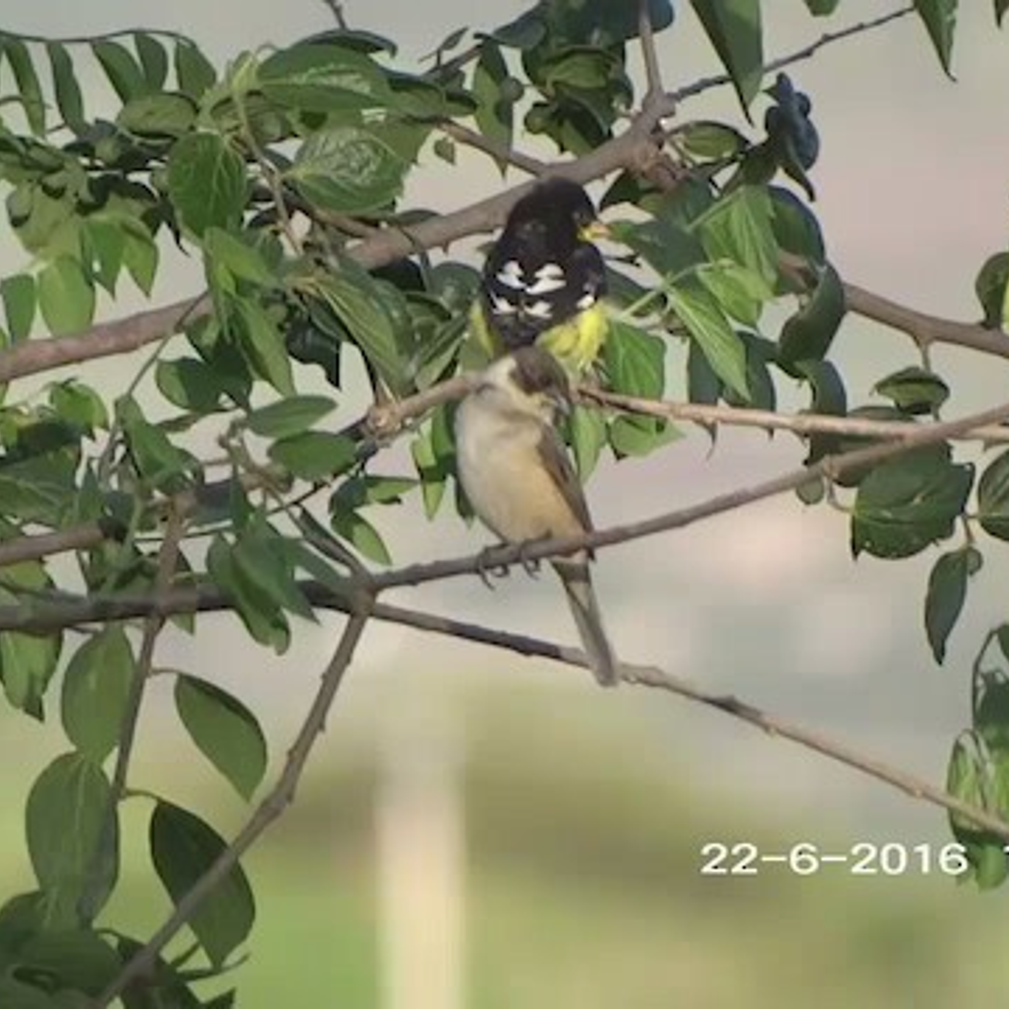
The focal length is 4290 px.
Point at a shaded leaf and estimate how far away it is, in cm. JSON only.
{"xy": [183, 873], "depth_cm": 137.4}
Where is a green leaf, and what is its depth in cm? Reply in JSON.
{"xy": [68, 831], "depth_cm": 131.6}
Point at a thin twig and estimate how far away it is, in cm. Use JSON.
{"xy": [800, 738], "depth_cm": 132.9}
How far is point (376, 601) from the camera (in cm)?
135.8
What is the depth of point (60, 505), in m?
1.432
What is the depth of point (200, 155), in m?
1.409
